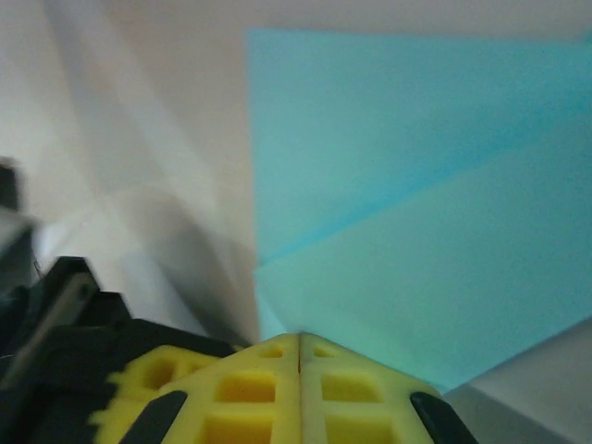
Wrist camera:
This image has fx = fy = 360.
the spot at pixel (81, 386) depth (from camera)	4.0 in.
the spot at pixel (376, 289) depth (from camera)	3.0 in.
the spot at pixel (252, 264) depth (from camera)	4.5 in.
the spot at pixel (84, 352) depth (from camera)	4.3 in.
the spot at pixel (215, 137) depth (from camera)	4.2 in.
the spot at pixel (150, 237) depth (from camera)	6.8 in.
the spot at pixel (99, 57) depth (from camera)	5.8 in.
